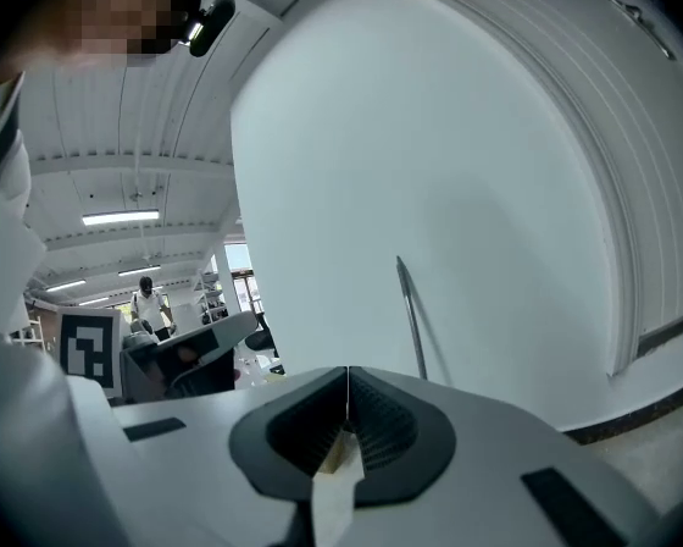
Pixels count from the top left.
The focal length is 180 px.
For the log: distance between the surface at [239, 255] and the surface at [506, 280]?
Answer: 610.0 cm.
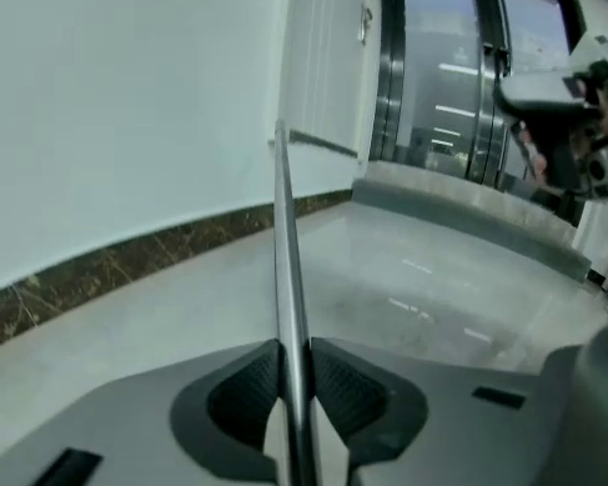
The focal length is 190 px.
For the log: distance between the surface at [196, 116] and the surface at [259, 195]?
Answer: 28.8 cm.
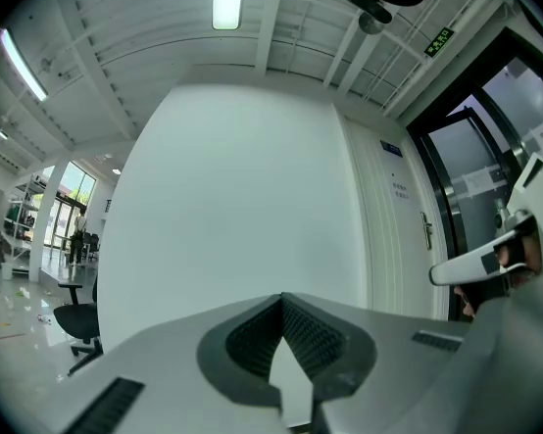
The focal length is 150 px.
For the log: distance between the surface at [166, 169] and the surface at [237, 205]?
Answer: 44.1 cm.
